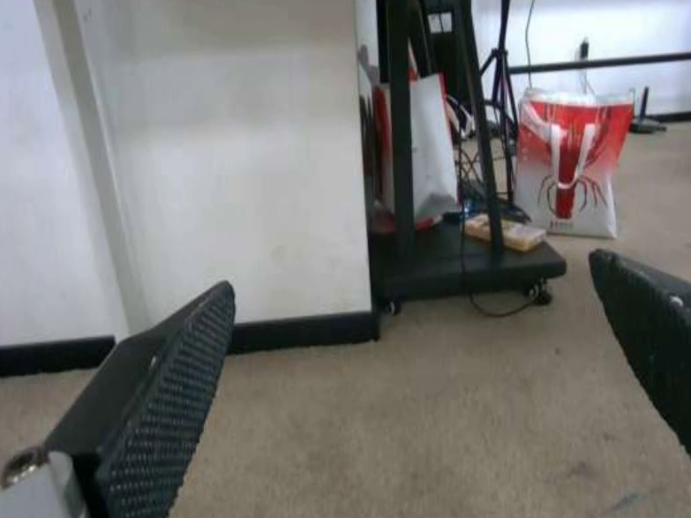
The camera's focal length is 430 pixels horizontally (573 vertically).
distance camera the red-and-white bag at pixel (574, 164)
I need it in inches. Close to 45.5 inches.
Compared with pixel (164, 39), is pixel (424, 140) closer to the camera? Nope
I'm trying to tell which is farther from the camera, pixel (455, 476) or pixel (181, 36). Pixel (181, 36) is further away.
